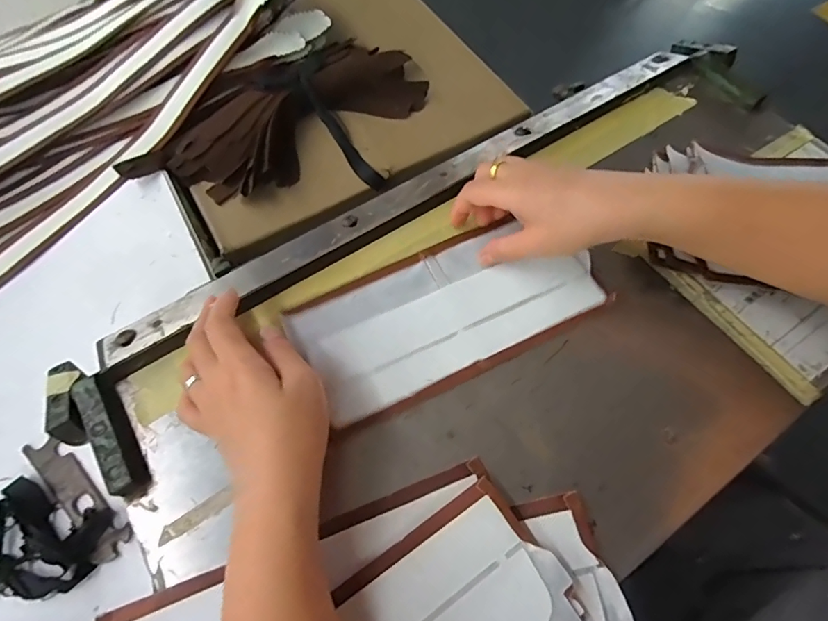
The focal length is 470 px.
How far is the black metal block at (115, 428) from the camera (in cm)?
29.7
